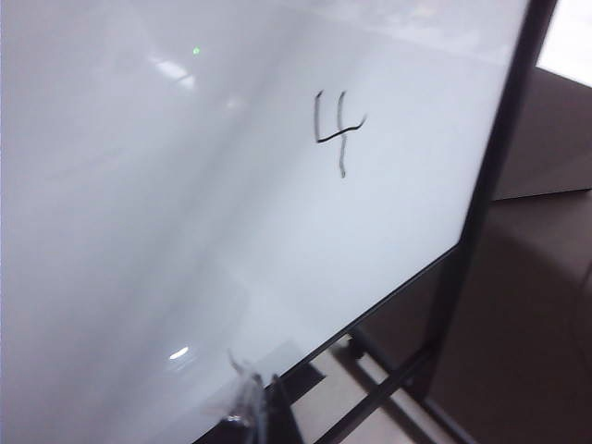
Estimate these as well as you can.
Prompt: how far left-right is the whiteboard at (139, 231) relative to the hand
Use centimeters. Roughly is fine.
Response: Left 10 centimeters

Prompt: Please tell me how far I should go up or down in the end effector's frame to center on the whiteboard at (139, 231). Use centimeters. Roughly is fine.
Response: Down 6 centimeters

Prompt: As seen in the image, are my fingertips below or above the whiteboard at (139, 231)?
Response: Below

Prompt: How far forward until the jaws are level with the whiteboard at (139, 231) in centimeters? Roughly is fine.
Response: 18 centimeters

